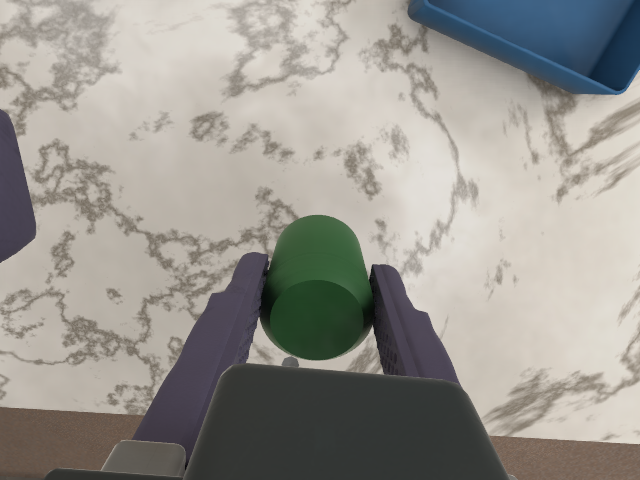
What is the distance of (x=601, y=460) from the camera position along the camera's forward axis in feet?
5.236

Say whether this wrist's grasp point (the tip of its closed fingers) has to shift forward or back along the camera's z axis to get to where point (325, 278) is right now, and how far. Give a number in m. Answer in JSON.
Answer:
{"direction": "back", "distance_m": 0.032}

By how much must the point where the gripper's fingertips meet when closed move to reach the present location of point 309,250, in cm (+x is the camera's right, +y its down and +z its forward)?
(-0.3, -1.2, -2.0)

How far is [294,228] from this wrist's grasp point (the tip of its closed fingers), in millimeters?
26

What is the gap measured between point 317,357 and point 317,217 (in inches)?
2.65

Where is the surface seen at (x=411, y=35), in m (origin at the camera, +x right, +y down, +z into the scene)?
(0.082, -0.183, 0.349)

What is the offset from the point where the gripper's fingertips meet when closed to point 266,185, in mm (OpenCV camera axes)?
(-54, -71, 231)

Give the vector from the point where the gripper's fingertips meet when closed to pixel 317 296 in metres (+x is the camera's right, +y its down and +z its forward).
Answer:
(0.000, 0.004, -0.030)

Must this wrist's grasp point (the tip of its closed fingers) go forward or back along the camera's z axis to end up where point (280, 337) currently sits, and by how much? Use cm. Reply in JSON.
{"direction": "back", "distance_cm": 2.4}

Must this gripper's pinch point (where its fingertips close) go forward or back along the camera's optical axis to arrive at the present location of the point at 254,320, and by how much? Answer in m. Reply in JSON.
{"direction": "back", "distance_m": 0.033}

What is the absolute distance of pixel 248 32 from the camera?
0.349 meters

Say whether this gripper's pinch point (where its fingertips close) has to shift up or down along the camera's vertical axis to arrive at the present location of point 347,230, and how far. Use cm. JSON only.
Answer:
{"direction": "up", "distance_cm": 2.0}

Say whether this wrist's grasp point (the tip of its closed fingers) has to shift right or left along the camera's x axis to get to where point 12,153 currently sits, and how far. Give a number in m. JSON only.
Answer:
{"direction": "left", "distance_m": 0.033}

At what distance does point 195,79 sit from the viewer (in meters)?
0.363

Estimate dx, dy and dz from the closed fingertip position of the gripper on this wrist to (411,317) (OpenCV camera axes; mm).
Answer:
(30, 9, -43)

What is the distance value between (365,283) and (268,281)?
3.6 cm

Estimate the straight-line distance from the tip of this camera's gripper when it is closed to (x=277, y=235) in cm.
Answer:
25.5

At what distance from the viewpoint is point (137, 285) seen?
17.38 inches

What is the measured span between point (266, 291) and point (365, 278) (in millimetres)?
37

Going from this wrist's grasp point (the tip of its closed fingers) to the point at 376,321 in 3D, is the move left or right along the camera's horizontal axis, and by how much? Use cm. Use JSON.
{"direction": "right", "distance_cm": 2.1}
